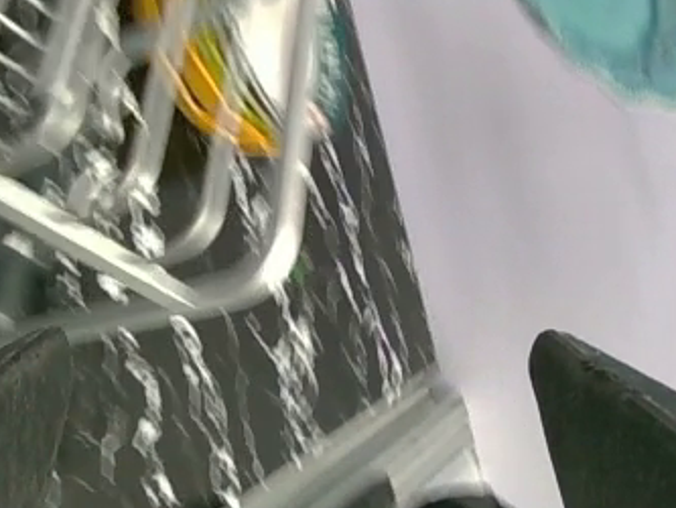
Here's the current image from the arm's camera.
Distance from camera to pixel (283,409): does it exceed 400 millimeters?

Yes

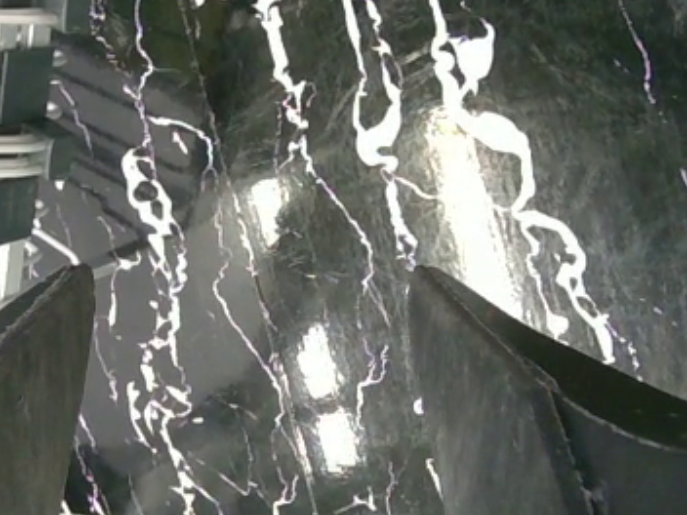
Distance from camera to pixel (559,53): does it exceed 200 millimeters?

Yes

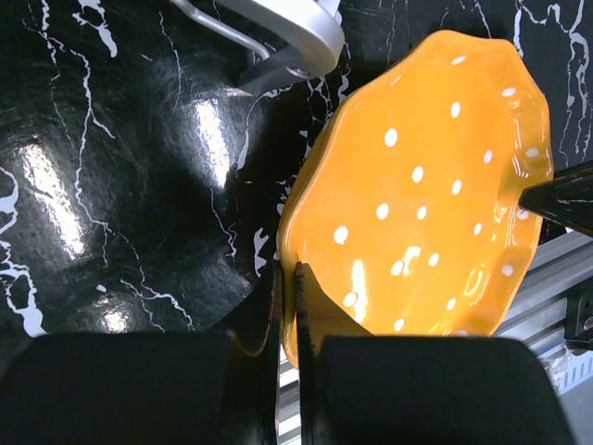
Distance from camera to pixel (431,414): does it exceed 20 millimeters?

Yes

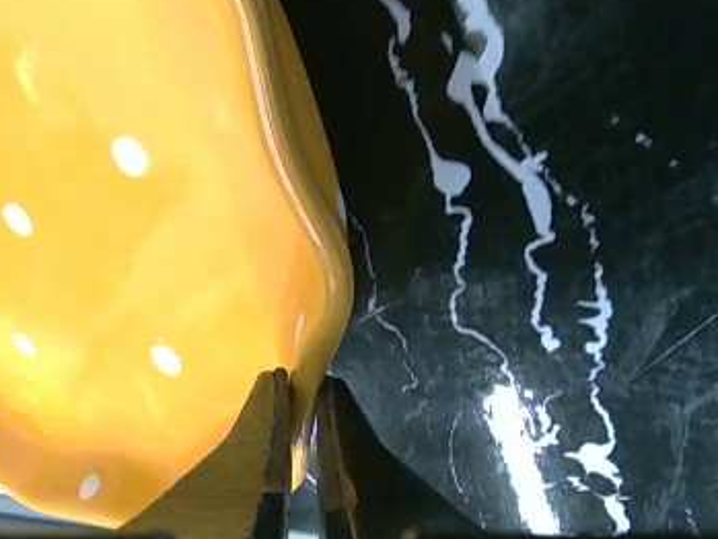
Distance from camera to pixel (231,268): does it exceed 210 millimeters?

No

